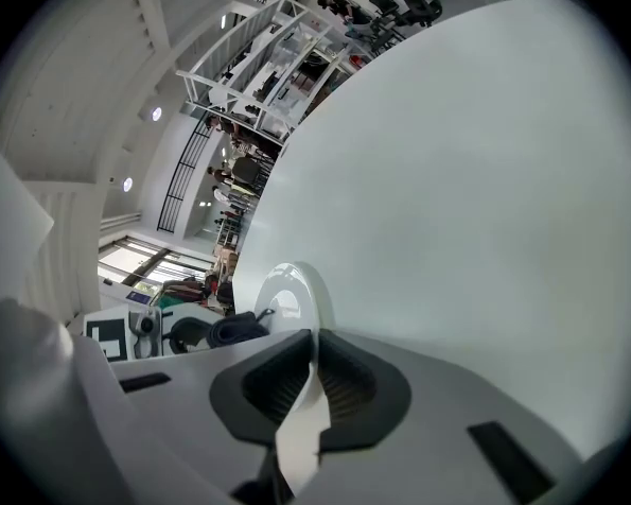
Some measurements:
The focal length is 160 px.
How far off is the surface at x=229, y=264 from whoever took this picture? I'd say 295.1 cm.
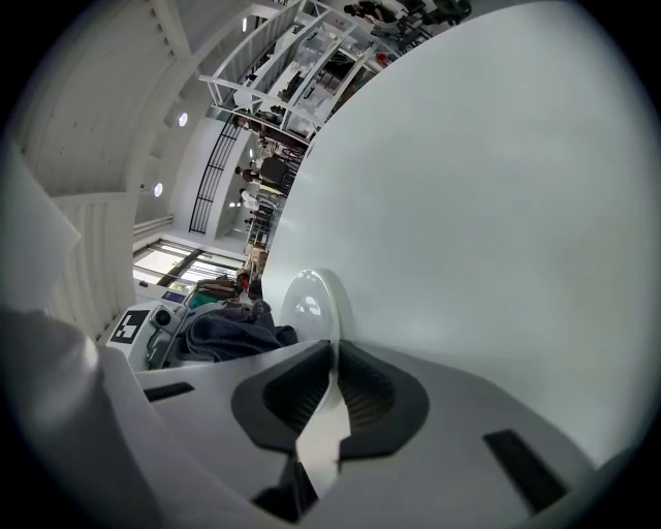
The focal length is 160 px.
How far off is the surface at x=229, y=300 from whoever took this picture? I'd say 268.6 cm.
